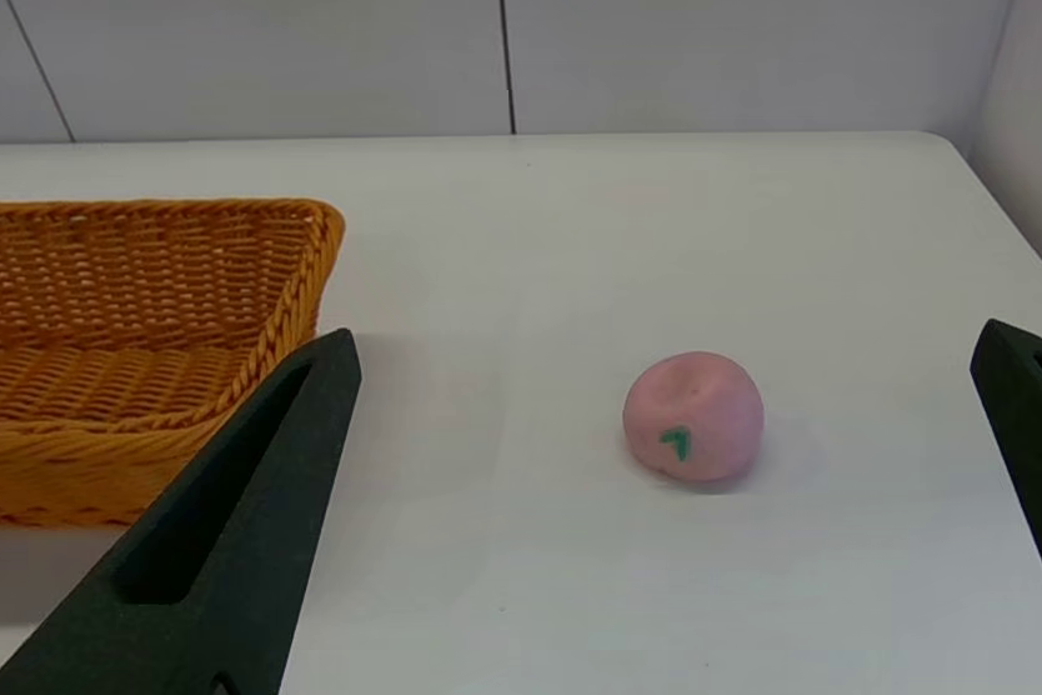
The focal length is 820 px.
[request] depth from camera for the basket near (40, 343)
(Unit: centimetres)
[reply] 46.2
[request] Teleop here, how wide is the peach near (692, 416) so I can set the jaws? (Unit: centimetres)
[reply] 6.3
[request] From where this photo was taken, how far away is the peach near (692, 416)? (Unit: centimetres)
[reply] 34.8
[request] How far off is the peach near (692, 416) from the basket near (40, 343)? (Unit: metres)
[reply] 0.376
